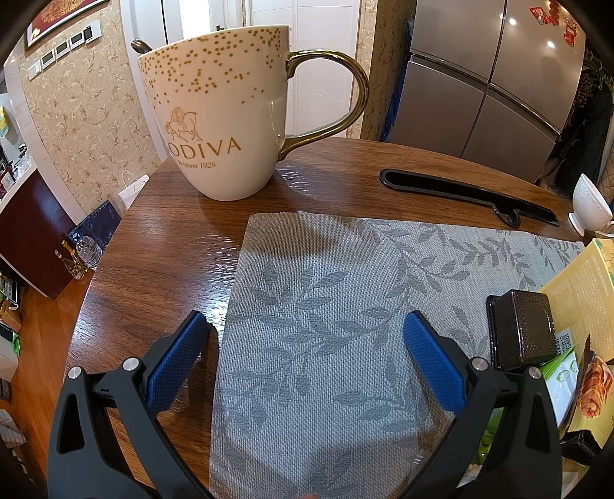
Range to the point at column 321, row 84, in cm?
95.7 centimeters.

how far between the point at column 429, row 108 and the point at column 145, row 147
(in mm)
1543 millimeters.

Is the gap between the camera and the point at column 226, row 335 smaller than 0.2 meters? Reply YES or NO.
YES.

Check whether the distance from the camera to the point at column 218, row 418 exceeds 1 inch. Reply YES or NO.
YES.

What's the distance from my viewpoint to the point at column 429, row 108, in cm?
70.1 centimeters.

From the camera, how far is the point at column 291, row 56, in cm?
9.0 centimeters.

